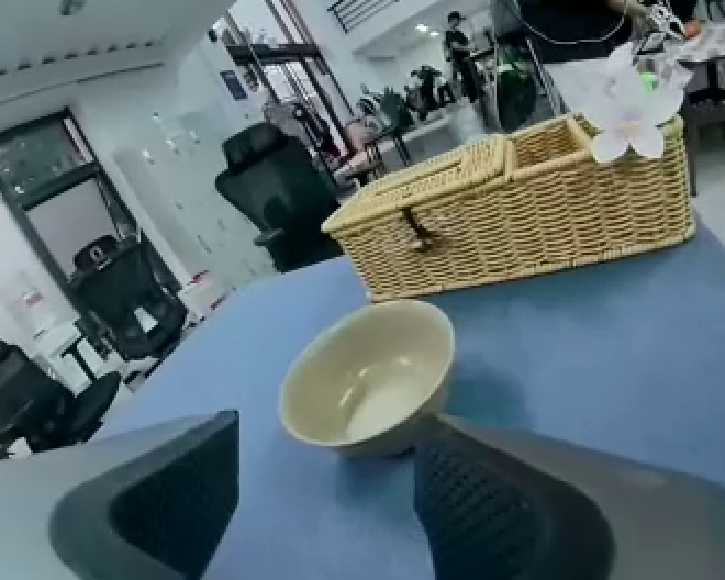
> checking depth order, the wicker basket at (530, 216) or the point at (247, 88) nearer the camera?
The wicker basket at (530, 216)
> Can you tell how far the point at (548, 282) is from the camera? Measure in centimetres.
~25.3 centimetres
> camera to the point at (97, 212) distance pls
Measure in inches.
~103.6 inches
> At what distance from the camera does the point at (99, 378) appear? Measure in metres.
~1.690 metres
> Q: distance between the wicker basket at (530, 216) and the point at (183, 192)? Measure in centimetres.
~307.5 centimetres
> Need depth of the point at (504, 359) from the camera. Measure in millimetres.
~218 millimetres
